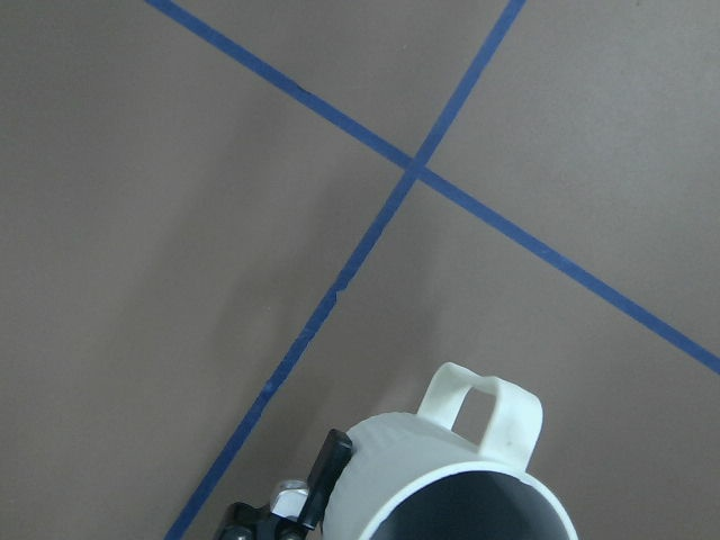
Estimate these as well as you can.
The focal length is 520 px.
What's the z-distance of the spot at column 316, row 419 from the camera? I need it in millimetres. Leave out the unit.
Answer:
364
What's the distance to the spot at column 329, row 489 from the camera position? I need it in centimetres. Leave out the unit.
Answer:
20.9
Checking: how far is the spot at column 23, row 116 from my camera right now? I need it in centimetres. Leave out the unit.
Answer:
35.3
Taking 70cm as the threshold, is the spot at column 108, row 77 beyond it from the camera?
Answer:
no
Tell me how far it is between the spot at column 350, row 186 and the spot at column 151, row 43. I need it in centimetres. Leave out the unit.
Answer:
16.6
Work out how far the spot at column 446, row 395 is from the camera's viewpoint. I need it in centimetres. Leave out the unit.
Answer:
24.8
